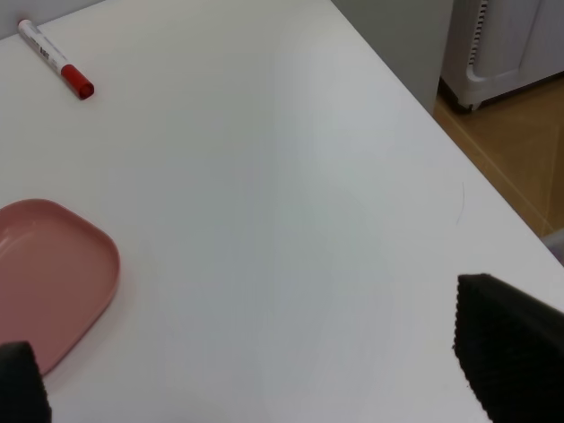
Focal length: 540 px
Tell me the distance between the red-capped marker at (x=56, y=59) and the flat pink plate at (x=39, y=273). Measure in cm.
My estimate is 23.7 cm.
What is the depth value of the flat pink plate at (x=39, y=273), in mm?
The flat pink plate at (x=39, y=273) sits about 408 mm away.
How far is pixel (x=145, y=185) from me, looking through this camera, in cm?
It's about 45.4 cm away.
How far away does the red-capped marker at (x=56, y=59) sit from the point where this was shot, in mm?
536 mm or so.
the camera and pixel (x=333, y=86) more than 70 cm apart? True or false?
False
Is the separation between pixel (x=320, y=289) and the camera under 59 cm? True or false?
True
